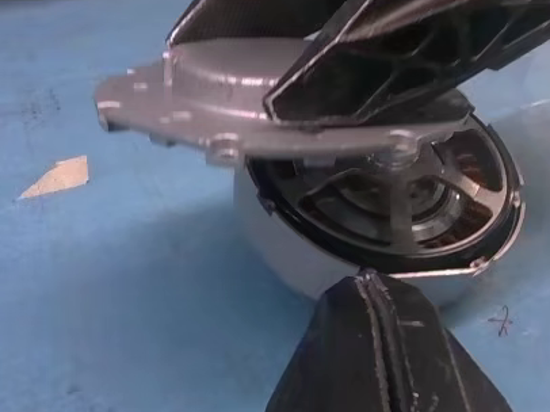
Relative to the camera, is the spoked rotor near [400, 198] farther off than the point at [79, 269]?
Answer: Nope
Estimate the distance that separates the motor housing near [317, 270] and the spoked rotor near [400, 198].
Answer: About 0.032 m
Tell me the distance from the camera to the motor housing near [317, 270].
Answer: About 0.152 m
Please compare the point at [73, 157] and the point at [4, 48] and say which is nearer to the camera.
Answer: The point at [73, 157]
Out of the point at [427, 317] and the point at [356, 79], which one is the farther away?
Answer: The point at [356, 79]
